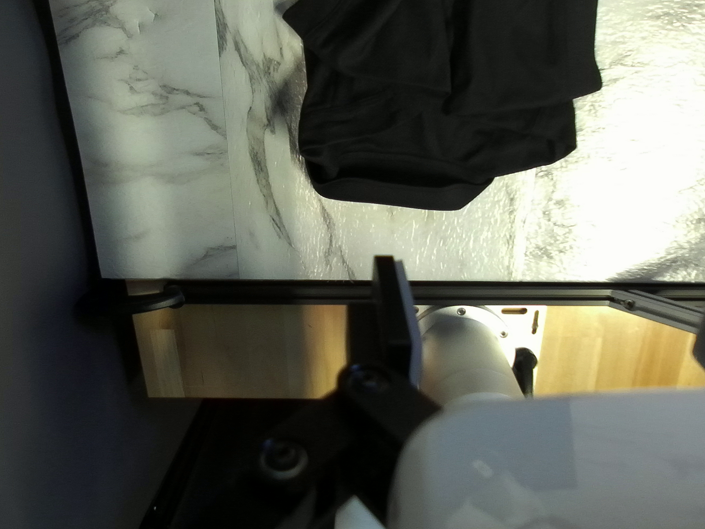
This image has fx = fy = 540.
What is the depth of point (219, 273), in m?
0.599
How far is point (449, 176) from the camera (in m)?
0.524
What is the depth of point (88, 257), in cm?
60.1
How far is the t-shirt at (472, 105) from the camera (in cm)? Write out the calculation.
Actual size ~ 24.9 cm
Edges: (302, 105), (572, 105)
Size in pixels = 572 - 302 = 270 px
Depth = focal length * actual size / size in pixels = 540 * 24.9 / 270 = 49.8 cm
